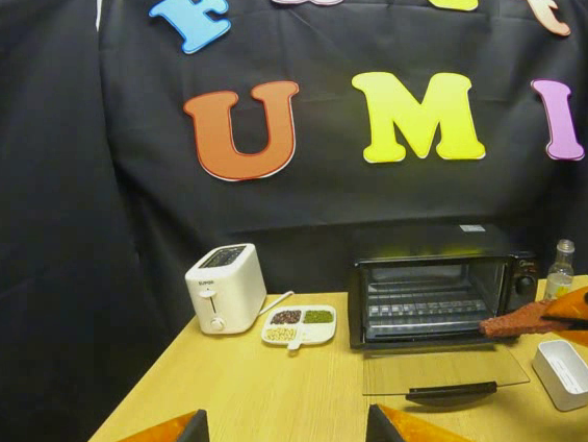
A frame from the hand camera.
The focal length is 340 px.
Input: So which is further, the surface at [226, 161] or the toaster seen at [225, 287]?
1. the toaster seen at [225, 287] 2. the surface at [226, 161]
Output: 2
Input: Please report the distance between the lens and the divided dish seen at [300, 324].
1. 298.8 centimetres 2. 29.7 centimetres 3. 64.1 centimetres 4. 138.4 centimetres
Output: 3
